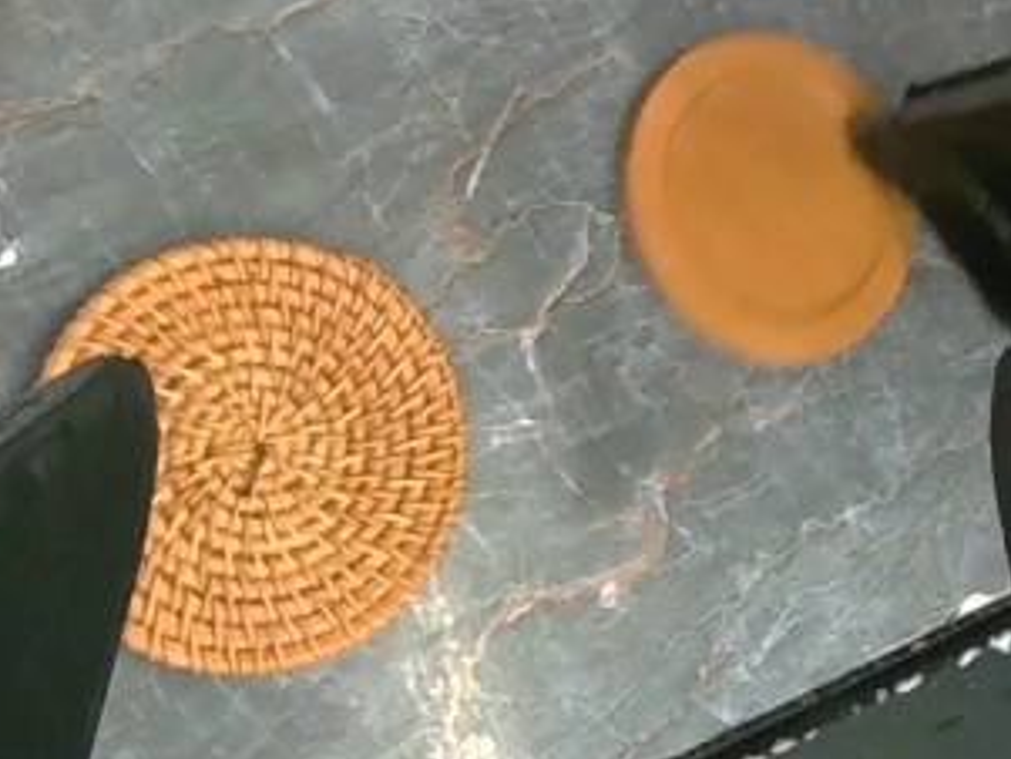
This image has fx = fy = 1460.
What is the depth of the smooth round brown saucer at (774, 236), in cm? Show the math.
True size ~ 9.1 cm
Edge pixels: (716, 38), (809, 361)
Apparent size = sqrt((809 - 716)**2 + (361 - 38)**2) = 336 px
Depth = focal length * true size / apparent size = 1460 * 9.1 / 336 = 39.5 cm
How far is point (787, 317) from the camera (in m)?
0.389
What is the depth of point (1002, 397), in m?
0.143
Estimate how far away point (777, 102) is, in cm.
40.1
